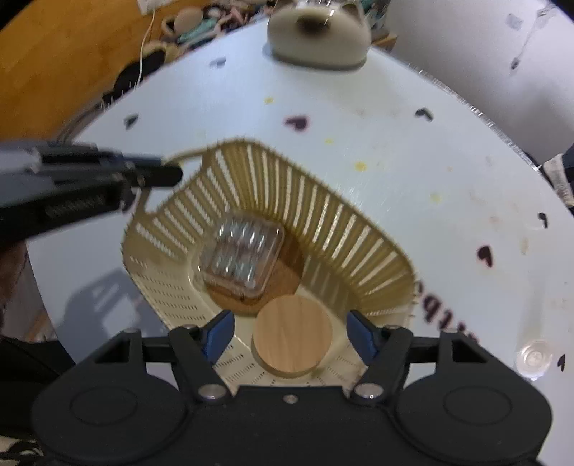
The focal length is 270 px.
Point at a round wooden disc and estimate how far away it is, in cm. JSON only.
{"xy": [291, 329], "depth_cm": 22.1}
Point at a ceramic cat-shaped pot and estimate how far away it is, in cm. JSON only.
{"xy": [319, 34], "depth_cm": 30.6}
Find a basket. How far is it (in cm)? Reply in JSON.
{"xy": [353, 267], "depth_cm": 22.8}
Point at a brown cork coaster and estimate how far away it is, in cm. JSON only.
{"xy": [286, 275], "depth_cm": 25.0}
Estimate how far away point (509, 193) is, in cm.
29.3
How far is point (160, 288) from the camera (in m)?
0.191
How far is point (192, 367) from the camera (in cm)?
6.4
